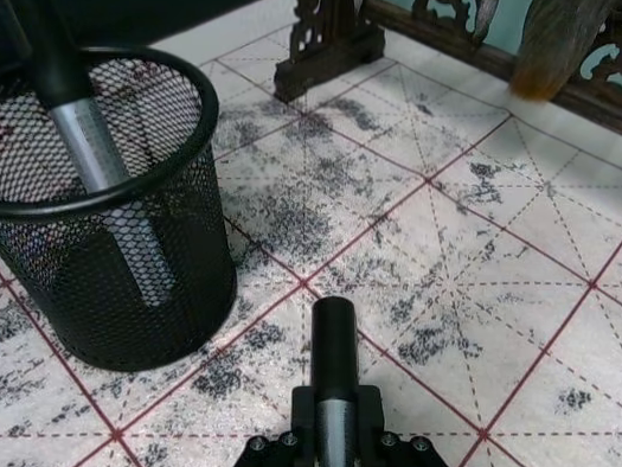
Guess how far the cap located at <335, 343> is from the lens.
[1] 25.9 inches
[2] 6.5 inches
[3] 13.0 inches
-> [2]
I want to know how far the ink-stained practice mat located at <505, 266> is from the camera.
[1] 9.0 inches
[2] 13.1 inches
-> [1]
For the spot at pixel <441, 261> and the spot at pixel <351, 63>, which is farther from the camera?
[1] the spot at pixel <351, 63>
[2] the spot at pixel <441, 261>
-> [1]
